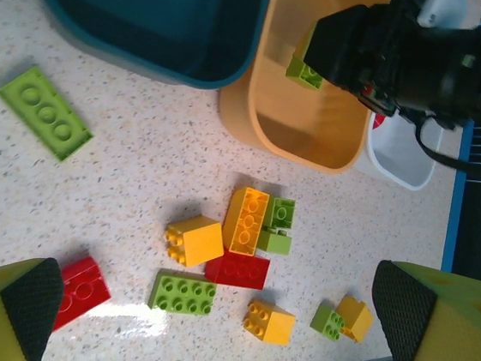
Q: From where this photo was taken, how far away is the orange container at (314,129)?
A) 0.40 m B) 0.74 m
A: A
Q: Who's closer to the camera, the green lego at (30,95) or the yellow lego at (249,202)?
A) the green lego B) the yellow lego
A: A
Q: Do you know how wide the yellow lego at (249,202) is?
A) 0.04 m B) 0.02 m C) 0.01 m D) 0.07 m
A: A
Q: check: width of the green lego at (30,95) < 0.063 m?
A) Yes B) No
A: A
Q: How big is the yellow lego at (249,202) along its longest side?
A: 0.07 m
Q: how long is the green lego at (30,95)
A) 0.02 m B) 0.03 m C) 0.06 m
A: C
